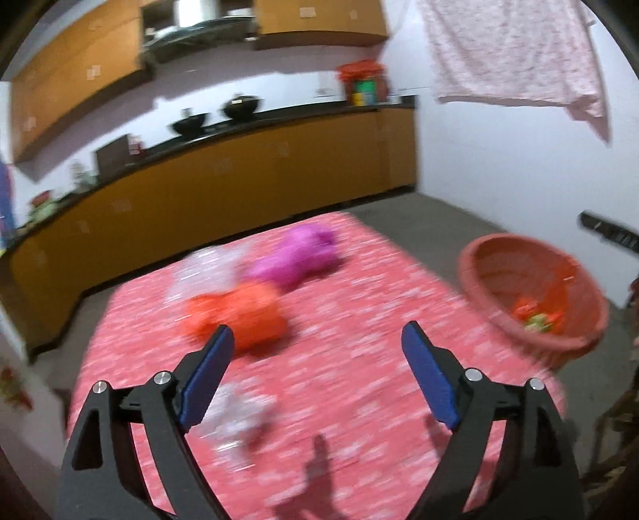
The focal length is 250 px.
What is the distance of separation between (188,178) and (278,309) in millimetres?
1478

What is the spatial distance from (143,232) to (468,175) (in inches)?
90.59

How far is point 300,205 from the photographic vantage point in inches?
68.31

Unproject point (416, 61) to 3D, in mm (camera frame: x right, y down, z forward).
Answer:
(764, -1567, 1349)

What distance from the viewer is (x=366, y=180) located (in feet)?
5.936

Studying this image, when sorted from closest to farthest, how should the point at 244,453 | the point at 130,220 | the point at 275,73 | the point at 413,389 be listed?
the point at 244,453 → the point at 413,389 → the point at 130,220 → the point at 275,73

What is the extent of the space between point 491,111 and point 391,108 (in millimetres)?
786

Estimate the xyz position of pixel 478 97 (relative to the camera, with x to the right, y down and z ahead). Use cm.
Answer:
(100.3, -102.8, 105.4)

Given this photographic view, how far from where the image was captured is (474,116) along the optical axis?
116.1cm

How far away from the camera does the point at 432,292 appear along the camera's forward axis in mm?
287

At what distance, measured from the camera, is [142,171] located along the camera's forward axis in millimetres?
1206

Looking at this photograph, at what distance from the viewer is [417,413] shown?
0.540 ft

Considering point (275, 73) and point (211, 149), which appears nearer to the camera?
point (211, 149)

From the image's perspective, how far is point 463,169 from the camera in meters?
1.459

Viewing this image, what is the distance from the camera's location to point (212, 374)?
0.270 ft

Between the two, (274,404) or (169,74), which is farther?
(169,74)

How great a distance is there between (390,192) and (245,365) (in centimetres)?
208.5
